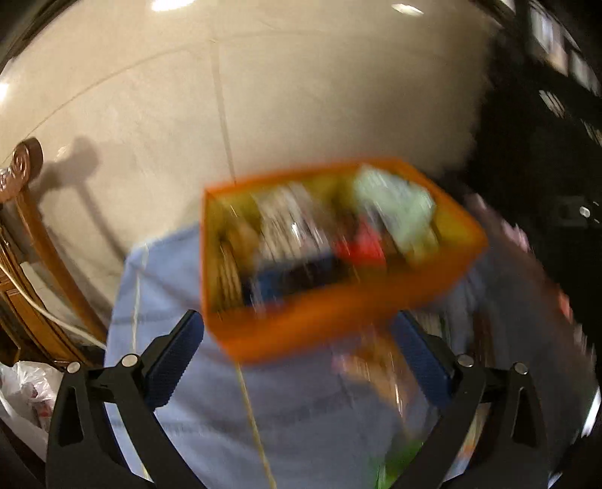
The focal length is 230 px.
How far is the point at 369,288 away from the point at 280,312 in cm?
7.7

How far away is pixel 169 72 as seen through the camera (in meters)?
0.207

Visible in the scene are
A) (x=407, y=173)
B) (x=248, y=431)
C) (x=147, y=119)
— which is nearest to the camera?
(x=248, y=431)

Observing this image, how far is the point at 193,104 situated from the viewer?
0.836 ft

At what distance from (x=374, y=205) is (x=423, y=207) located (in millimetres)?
67

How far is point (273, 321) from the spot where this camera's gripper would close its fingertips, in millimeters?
59

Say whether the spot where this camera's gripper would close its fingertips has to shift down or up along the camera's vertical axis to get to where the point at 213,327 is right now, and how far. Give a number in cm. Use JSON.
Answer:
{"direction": "down", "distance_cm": 2.6}

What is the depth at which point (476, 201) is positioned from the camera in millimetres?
406

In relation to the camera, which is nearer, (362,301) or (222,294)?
(362,301)

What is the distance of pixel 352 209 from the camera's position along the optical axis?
320 millimetres

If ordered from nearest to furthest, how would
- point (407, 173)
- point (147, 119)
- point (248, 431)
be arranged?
1. point (248, 431)
2. point (147, 119)
3. point (407, 173)

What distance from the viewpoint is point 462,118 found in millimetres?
350

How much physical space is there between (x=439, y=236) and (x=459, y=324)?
0.430 ft

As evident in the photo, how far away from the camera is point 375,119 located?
1.098 ft

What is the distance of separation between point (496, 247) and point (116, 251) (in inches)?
30.48

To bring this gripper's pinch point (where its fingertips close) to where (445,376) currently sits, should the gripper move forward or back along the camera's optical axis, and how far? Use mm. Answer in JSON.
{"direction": "back", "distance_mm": 72}

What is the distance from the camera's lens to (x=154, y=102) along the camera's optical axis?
23.0 cm

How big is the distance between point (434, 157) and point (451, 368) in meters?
0.488

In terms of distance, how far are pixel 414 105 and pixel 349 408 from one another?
476 millimetres

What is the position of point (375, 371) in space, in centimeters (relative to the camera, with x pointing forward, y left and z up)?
(19.4, -7.6, -12.0)

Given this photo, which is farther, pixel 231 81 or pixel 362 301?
pixel 231 81

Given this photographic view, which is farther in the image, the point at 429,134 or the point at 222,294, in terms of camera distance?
the point at 429,134

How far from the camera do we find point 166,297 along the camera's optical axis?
11.46 inches

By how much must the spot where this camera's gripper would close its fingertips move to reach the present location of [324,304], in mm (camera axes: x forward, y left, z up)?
(54, -22, -11)

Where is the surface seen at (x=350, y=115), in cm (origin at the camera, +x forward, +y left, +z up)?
(32.4, -8.6, 21.5)

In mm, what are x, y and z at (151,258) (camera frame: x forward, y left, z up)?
(342, 252, -17)

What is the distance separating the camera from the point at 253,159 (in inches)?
13.51
